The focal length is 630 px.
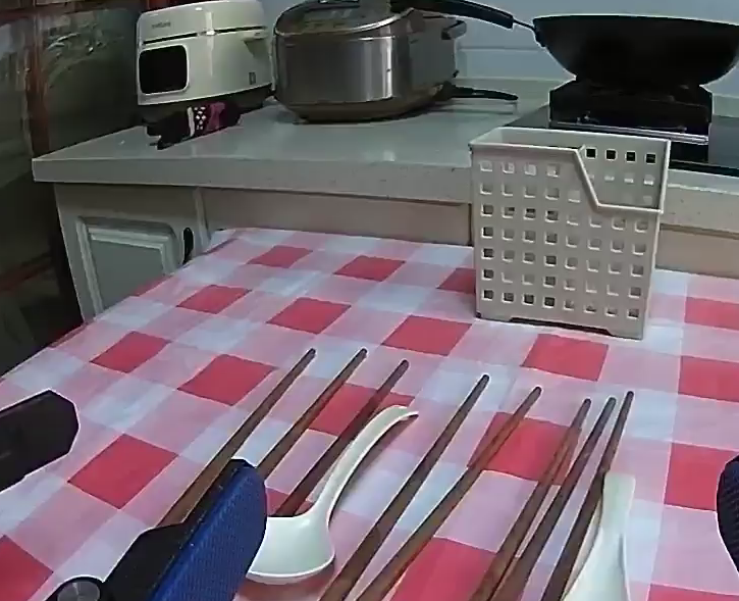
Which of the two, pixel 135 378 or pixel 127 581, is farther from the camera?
pixel 135 378

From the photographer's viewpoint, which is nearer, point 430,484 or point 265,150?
point 430,484

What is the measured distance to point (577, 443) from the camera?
0.356 m

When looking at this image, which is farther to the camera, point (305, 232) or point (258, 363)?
point (305, 232)

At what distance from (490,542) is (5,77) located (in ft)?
4.049

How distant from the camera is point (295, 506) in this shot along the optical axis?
0.330 metres

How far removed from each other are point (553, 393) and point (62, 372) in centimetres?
39.6

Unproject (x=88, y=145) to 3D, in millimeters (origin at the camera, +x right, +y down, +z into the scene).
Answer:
(-520, -273, 1038)

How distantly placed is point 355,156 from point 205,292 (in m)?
0.229

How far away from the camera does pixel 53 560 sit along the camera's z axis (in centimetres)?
29.6

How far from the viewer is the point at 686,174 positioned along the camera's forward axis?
1.833 ft

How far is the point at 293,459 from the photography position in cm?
36.8

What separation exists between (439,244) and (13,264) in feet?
3.151

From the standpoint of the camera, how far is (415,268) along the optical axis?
2.074ft

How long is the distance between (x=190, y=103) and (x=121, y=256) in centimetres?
30.6

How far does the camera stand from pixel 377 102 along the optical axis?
0.907m

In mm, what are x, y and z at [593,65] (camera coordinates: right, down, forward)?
(282, -309, 742)

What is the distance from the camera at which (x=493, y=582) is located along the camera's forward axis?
0.267 metres

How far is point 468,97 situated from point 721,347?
0.789 m

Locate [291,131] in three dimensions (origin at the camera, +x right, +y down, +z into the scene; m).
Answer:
(-0.121, -0.246, 0.901)

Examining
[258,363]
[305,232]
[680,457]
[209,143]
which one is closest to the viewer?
[680,457]

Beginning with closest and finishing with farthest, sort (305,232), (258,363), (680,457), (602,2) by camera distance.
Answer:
1. (680,457)
2. (258,363)
3. (305,232)
4. (602,2)

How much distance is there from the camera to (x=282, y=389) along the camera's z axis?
0.442 meters
